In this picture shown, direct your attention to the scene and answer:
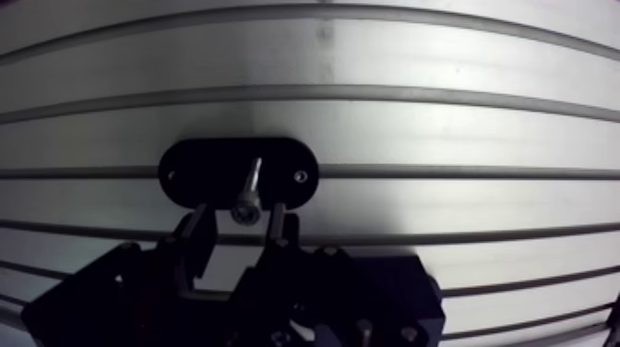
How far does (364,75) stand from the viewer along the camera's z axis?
0.667ft

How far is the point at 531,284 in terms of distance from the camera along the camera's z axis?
25.5 centimetres

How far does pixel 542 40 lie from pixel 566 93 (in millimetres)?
43

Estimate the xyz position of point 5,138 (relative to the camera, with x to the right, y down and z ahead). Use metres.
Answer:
(-0.260, -0.038, 0.221)

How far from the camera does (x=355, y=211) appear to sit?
233 mm

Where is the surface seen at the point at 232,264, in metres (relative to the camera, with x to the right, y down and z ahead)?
(-0.053, 0.059, 0.249)

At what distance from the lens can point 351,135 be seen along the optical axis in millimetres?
216

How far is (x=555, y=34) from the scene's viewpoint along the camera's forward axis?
191mm

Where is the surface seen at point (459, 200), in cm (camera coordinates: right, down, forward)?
(10.6, 1.2, 22.8)

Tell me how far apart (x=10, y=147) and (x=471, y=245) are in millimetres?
385

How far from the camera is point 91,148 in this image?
0.729 feet

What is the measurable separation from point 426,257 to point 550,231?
0.379ft

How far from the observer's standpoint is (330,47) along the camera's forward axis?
0.199m

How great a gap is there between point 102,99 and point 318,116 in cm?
15.3

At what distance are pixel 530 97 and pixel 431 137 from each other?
0.265ft

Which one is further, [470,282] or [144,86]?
[470,282]

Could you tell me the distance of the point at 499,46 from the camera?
193mm

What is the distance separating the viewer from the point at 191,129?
217 millimetres

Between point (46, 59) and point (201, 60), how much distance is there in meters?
0.131

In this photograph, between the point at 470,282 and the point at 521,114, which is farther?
the point at 470,282

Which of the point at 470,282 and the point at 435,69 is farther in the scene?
the point at 470,282
